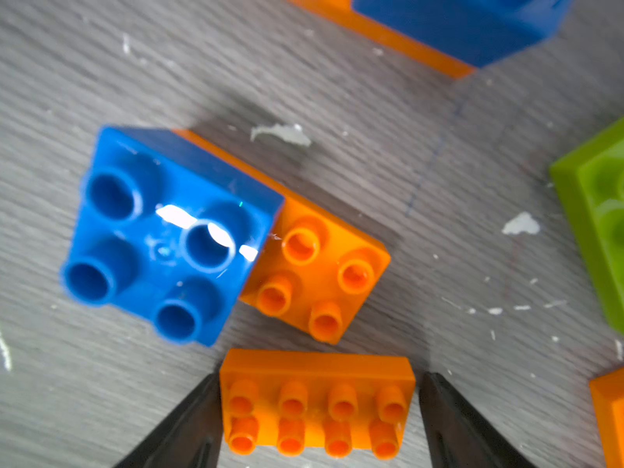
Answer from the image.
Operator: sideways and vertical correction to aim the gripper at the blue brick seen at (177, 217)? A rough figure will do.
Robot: 29 mm to the left; 69 mm up
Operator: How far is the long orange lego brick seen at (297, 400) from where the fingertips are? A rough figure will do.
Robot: 16 mm
